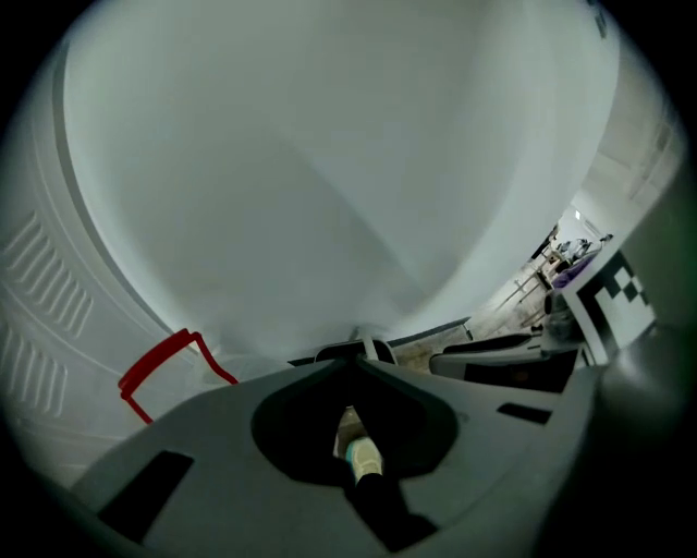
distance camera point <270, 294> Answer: 0.23 m
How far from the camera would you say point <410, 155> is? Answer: 0.13 m
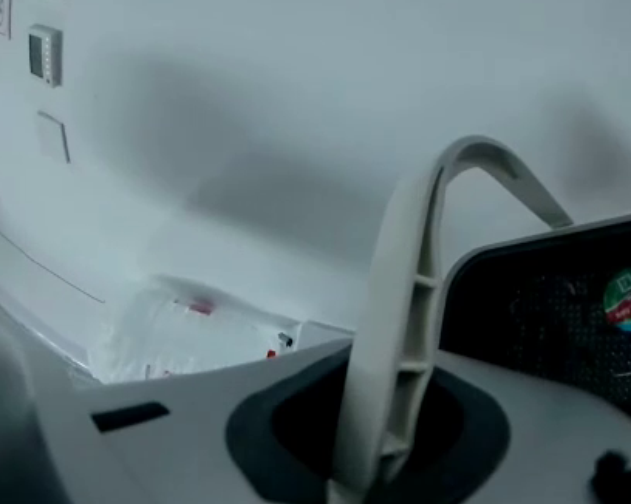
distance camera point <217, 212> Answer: 0.37 m
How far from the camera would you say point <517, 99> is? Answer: 0.16 m
